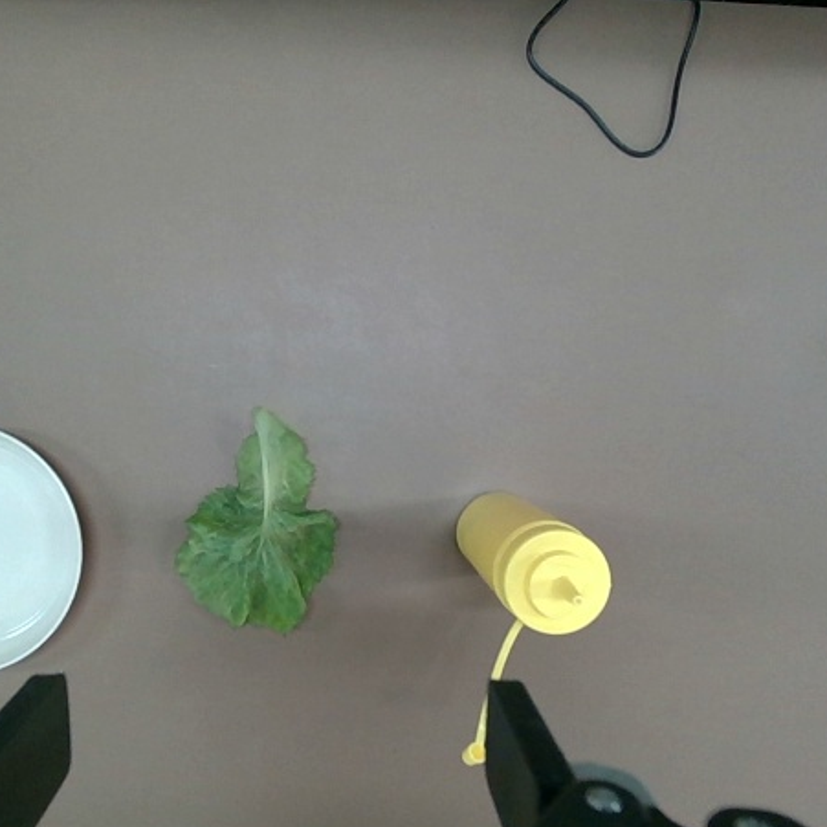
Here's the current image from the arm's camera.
What is the lateral distance, with direction, from the gripper tips to the lettuce leaf @ (255, 556)?
a. left by 44 mm
b. right by 44 mm
a.
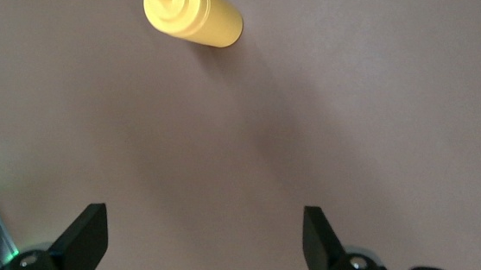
What is the lateral distance, with direction, from the gripper tips to the yellow bottle @ (182, 9)?
a. right by 32 mm
b. left by 32 mm
b.
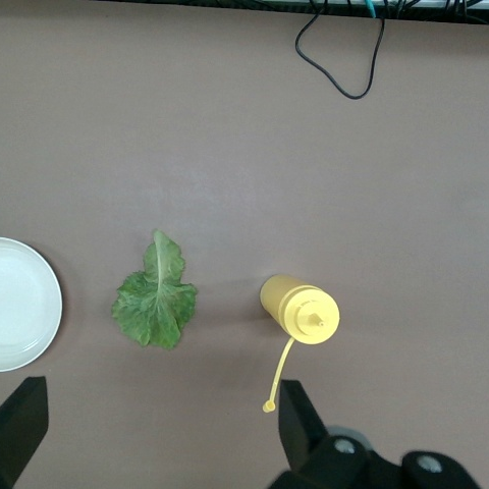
What is the lateral distance, with direction, from the gripper tips to the lettuce leaf @ (153, 308)?
a. right by 44 mm
b. left by 44 mm
b.
